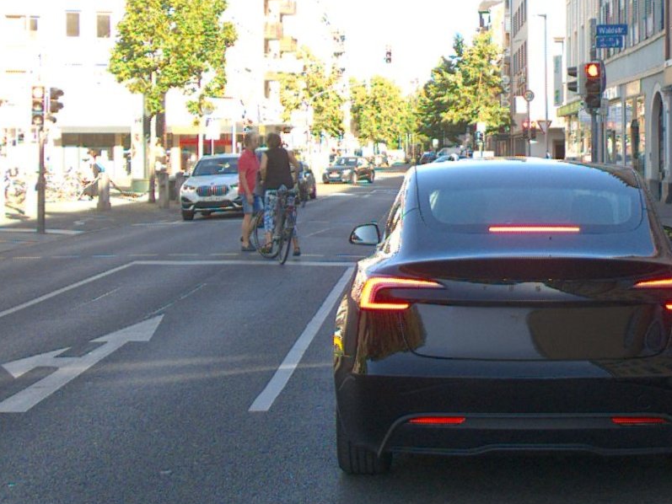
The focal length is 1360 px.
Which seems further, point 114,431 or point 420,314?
point 114,431

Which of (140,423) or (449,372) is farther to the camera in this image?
(140,423)

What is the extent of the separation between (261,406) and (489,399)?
2.89m

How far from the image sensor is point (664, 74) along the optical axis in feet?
130

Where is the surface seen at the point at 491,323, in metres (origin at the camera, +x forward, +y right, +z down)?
(5.72, 0.65, 0.29)

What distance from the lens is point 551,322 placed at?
5707 mm

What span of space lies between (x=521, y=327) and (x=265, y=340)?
5688 millimetres

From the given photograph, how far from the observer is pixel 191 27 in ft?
146

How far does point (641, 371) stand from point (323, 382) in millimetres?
3877

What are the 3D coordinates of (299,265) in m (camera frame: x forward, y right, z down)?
(18.31, -0.47, 0.18)

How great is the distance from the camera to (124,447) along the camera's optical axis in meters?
7.27

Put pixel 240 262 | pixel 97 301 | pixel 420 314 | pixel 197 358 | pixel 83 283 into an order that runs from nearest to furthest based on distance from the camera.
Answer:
pixel 420 314
pixel 197 358
pixel 97 301
pixel 83 283
pixel 240 262

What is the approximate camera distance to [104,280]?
17.4 meters

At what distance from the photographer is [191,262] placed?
19677 mm

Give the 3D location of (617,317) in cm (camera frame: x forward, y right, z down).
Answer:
(543, 113, 25)

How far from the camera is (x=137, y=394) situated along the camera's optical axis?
8.88m

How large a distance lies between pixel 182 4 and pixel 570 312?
4011 cm

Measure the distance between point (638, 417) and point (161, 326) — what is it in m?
7.16

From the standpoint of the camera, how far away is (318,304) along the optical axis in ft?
45.2

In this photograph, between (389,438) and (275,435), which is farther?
(275,435)

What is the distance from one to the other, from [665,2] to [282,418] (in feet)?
111

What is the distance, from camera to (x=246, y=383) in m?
9.18

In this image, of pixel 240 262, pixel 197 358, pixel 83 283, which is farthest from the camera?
pixel 240 262
